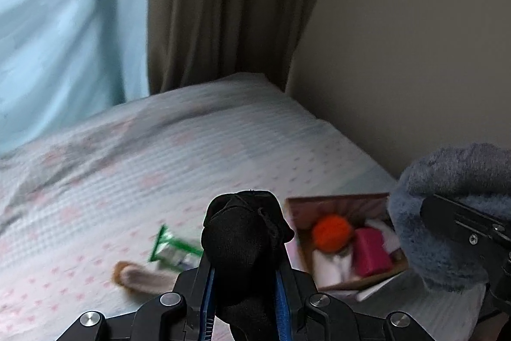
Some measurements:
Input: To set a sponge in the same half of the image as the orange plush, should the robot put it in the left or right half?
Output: right
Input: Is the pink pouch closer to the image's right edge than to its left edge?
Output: yes
